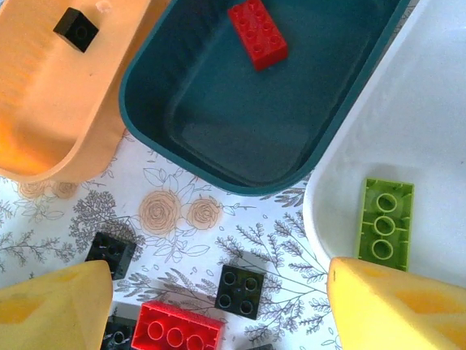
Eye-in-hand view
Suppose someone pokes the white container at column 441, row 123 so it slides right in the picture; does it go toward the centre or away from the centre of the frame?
away from the centre
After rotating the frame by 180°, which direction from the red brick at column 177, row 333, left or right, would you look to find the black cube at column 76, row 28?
right
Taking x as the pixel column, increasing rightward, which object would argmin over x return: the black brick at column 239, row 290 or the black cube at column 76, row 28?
the black cube
